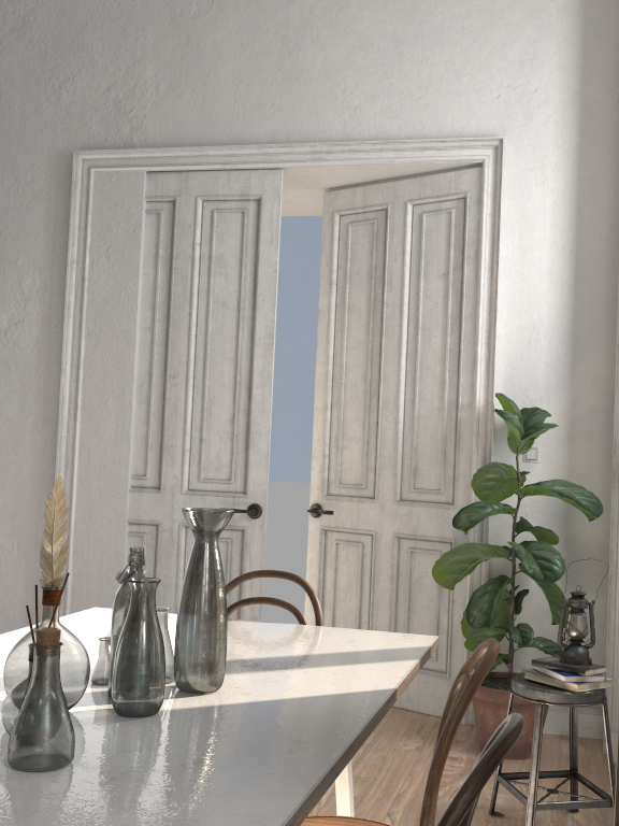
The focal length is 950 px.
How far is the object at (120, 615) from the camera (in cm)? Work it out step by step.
Endpoints: (144, 550), (108, 675)
Physical size ≈ 26.8 cm
Size in pixels = √((144 − 108)² + (675 − 550)²) = 130 px
Distance = focal length × physical size / size in pixels = 950 × 26.8 / 130 = 195.8 cm
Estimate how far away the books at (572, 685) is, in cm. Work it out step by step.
Endpoints: (524, 675), (610, 687)
Physical size ≈ 30.8 cm
Size in pixels = √((610 − 524)² + (687 − 675)²) = 87 px
Distance = focal length × physical size / size in pixels = 950 × 30.8 / 87 = 336.3 cm
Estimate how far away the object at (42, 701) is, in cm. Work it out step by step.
Endpoints: (49, 626), (40, 772)
Physical size ≈ 23.2 cm
Size in pixels = √((49 − 40)² + (772 − 626)²) = 146 px
Distance = focal length × physical size / size in pixels = 950 × 23.2 / 146 = 151.0 cm
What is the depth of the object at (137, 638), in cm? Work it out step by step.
Endpoints: (138, 578), (137, 717)
Physical size ≈ 26.8 cm
Size in pixels = √((138 − 137)² + (717 − 578)²) = 139 px
Distance = focal length × physical size / size in pixels = 950 × 26.8 / 139 = 183.2 cm
